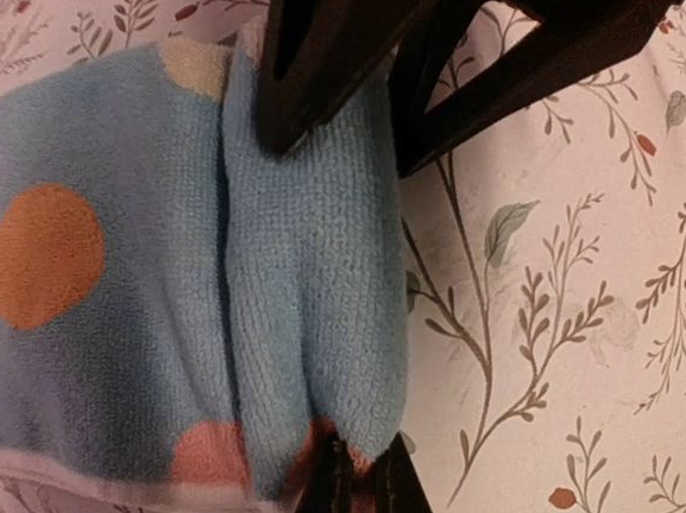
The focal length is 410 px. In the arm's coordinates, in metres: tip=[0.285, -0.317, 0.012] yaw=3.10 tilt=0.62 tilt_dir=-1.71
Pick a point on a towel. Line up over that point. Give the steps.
Towel: pixel (195, 303)
Going straight down, the gripper lands at: (364, 448)
Offset right in the image ≈ -0.041 m
Offset up in the image ≈ 0.036 m
Image right, in the arm's axes = (cos(yaw), sin(yaw)) = (cos(3.10), sin(3.10)) = (-0.999, 0.042)
Image up, in the arm's axes = (-sin(yaw), cos(yaw)) = (-0.042, -0.999)
Move = offset right · image right + offset up · image up = -0.041 · (-0.999, 0.042) + 0.036 · (-0.042, -0.999) = (0.039, -0.038) m
Goal = tip + move = (0.285, -0.317) + (0.039, -0.038) = (0.324, -0.355) m
Length of the move = √(0.039² + (-0.038)²) = 0.054 m
Lined up already (within 0.02 m)? 0.054 ≥ 0.02, so no
